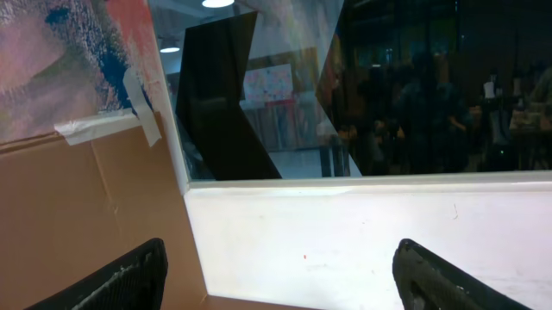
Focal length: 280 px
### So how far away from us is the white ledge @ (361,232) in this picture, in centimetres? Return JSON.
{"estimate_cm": 68.4}

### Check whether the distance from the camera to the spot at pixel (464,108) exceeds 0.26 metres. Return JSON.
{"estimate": true}

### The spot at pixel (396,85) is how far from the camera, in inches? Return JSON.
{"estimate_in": 24.7}

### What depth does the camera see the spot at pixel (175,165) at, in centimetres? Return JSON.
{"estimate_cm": 80.0}

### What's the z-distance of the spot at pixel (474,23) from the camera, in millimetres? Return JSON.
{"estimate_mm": 556}

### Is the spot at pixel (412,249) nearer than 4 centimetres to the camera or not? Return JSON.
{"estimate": false}

